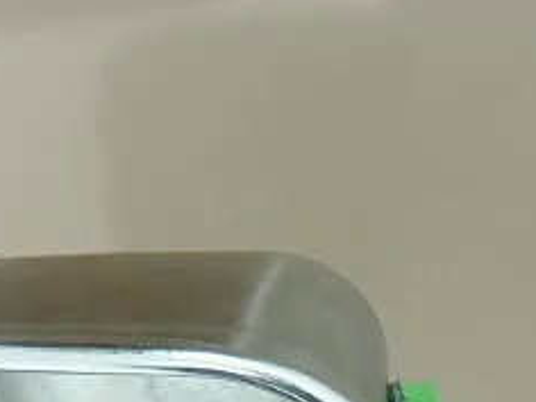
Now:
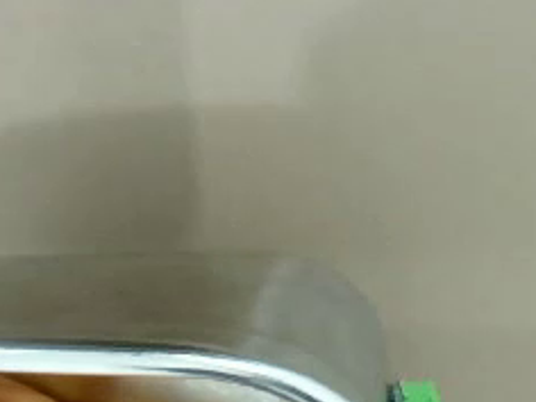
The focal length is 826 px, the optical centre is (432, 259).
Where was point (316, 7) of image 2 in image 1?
out of view
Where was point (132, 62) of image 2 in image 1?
out of view
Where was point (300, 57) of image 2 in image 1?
out of view
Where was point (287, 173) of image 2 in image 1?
out of view
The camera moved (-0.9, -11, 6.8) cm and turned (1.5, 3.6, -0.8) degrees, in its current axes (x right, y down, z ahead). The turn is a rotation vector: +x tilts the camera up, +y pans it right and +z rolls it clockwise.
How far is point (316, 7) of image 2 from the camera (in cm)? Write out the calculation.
Same point in image 1: out of view, so can't triangulate
Depth ≈ 17.8 cm
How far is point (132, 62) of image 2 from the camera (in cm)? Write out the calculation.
Same point in image 1: out of view, so can't triangulate
Depth ≈ 18.0 cm
